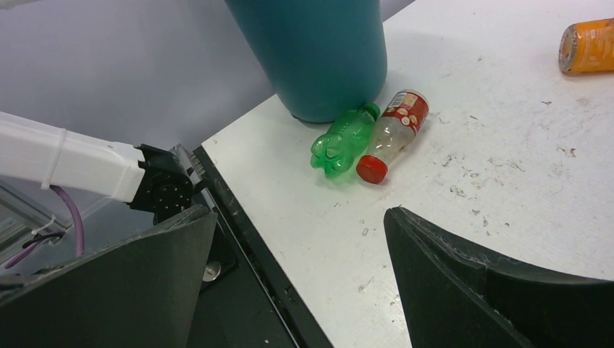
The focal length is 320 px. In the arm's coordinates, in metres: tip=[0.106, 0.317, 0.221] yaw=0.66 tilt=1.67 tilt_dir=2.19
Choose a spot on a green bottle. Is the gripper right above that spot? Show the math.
Green bottle: pixel (340, 141)
Spot straight below the gripper: below the picture
Gap right in the picture ≈ -0.003 m
Gap up in the picture ≈ 0.245 m
Picture right, in the arm's axes = (cos(yaw), sin(yaw)) = (cos(0.66), sin(0.66)) = (0.790, 0.613)
Picture up, in the arm's axes = (-sin(yaw), cos(yaw)) = (-0.613, 0.790)
Move = gap right × picture right + gap up × picture up = -0.003 × (0.790, 0.613) + 0.245 × (-0.613, 0.790) = (-0.153, 0.192) m
Goal = tip + move = (0.106, 0.317) + (-0.153, 0.192) = (-0.047, 0.509) m
Distance to move = √((-0.153)² + 0.192²) = 0.246 m
Lined up (within 0.02 m)? 0.246 ≥ 0.02, so no
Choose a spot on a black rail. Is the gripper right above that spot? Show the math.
Black rail: pixel (247, 240)
Spot straight below the gripper: below the picture
Gap right in the picture ≈ -0.168 m
Gap up in the picture ≈ 0.164 m
Picture right, in the arm's axes = (cos(yaw), sin(yaw)) = (cos(0.66), sin(0.66)) = (0.790, 0.613)
Picture up, in the arm's axes = (-sin(yaw), cos(yaw)) = (-0.613, 0.790)
Move = gap right × picture right + gap up × picture up = -0.168 × (0.790, 0.613) + 0.164 × (-0.613, 0.790) = (-0.233, 0.027) m
Goal = tip + move = (0.106, 0.317) + (-0.233, 0.027) = (-0.127, 0.344) m
Distance to move = √((-0.233)² + 0.027²) = 0.235 m
Lined up (within 0.02 m)? 0.235 ≥ 0.02, so no
